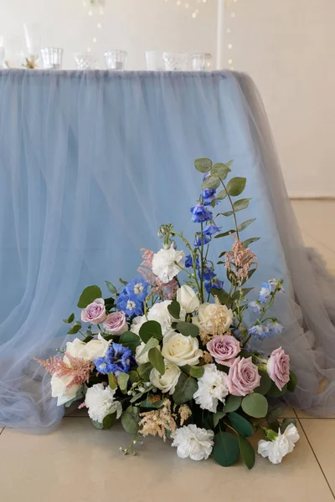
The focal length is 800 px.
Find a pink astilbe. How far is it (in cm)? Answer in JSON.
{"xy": [69, 368], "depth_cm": 152.4}
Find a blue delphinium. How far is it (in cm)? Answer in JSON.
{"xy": [115, 361], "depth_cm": 151.5}
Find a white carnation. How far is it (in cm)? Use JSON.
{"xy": [211, 388], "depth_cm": 145.9}
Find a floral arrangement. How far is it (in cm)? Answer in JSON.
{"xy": [184, 344], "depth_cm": 148.1}
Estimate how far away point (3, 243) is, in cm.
190.6
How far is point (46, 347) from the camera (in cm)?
174.1
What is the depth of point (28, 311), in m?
1.844
